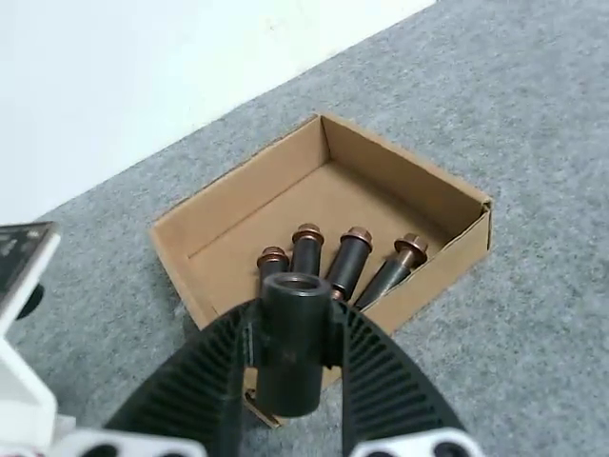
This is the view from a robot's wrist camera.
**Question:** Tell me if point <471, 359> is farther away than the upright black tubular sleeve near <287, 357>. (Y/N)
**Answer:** Y.

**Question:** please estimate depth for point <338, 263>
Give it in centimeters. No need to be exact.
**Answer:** 25

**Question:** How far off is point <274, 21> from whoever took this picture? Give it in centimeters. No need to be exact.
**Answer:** 44

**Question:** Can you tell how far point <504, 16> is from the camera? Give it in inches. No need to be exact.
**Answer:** 17

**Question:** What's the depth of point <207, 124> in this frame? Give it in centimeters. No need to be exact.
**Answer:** 46

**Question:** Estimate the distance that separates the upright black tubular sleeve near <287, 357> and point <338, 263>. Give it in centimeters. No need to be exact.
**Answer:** 13

